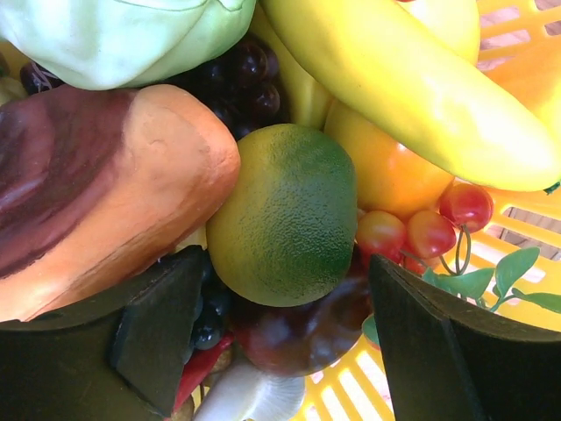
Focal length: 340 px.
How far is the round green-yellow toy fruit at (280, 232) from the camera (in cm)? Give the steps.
Physical size ≈ 7.2 cm
Endpoints: (267, 305), (300, 125)
Apparent size = √((300 - 267)² + (305 - 125)²) = 183 px
Distance from the camera = focal length · physical size / apparent size = 340 · 7.2 / 183 = 13.4 cm
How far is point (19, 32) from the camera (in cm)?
8.0
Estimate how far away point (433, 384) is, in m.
0.082
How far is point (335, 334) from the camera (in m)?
0.174
